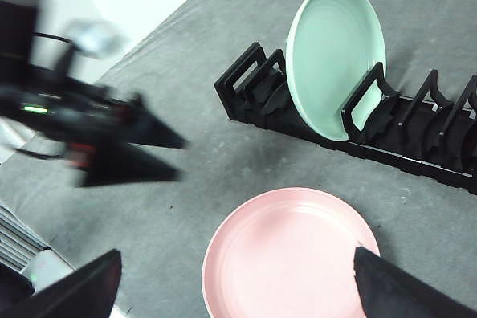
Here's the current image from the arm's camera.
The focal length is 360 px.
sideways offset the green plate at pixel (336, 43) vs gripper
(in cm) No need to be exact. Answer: Right 13cm.
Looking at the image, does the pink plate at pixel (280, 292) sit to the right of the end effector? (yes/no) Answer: Yes.
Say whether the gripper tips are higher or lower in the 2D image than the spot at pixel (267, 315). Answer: Higher.
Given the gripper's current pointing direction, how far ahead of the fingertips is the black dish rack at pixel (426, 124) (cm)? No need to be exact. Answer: Approx. 36cm.
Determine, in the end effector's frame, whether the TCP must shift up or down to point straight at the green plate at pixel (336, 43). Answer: Up.
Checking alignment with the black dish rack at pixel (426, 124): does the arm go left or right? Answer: Right.
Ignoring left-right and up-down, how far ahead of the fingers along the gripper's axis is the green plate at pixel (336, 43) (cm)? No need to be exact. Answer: Approx. 41cm.
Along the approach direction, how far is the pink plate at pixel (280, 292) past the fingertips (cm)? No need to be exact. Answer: Approx. 23cm.
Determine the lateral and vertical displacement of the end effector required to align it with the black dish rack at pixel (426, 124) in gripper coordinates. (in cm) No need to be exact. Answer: Right 24cm and down 4cm.
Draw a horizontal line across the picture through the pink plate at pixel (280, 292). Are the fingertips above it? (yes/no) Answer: Yes.
